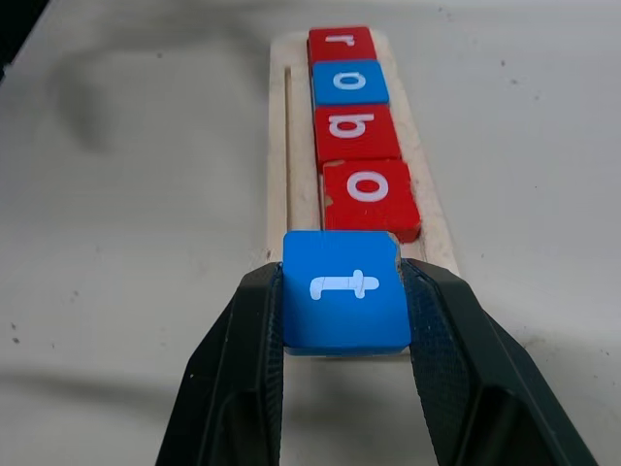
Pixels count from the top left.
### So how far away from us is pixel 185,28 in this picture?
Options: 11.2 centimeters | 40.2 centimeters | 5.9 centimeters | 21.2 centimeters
21.2 centimeters

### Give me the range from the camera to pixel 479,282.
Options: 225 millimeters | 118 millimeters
118 millimeters

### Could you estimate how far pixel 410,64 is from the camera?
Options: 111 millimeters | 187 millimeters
187 millimeters

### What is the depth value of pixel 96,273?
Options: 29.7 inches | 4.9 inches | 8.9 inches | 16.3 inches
4.9 inches

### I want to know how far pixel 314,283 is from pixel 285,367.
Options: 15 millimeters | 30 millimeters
30 millimeters

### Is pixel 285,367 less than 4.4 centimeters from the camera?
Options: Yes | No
No

